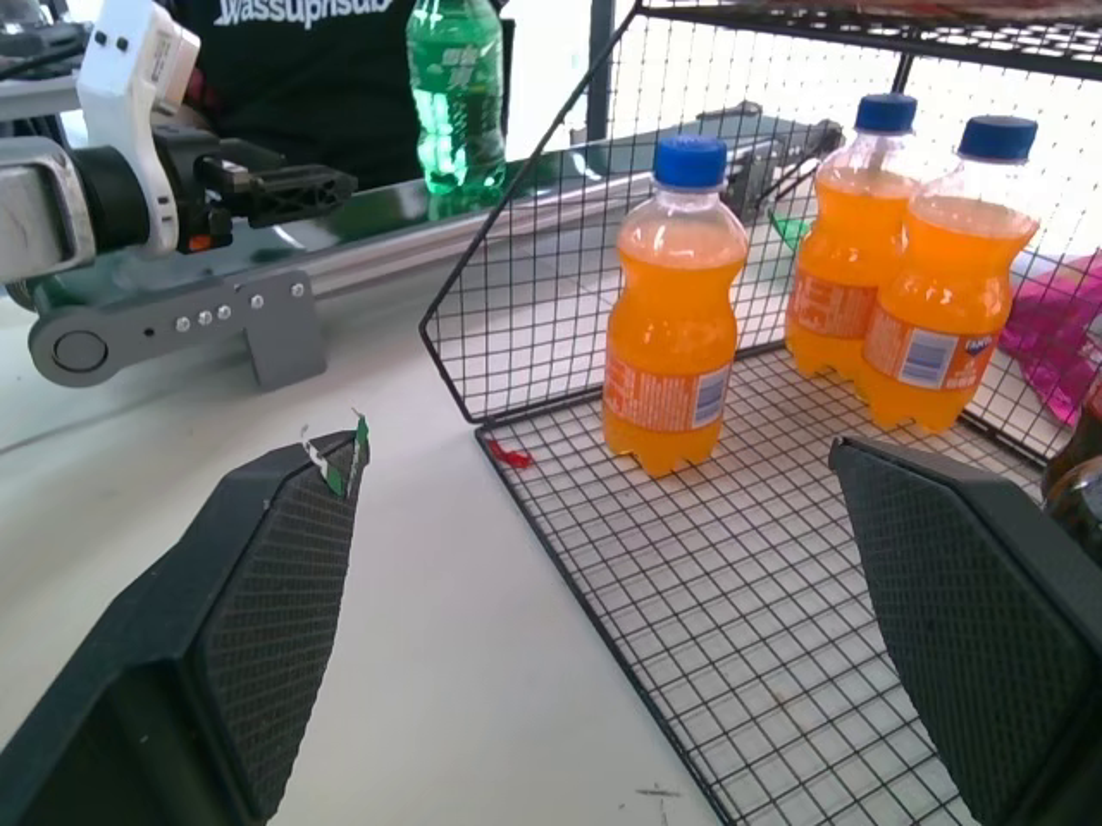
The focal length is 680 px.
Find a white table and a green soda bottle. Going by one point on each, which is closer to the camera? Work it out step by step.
White table: at (431, 689), depth ≈ 24.6 cm
Green soda bottle: at (457, 95), depth ≈ 45.8 cm
Comparison: 24.6 < 45.8
Closer to the camera: white table
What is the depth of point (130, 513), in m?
0.325
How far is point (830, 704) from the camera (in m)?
0.241
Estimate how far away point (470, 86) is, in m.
0.458
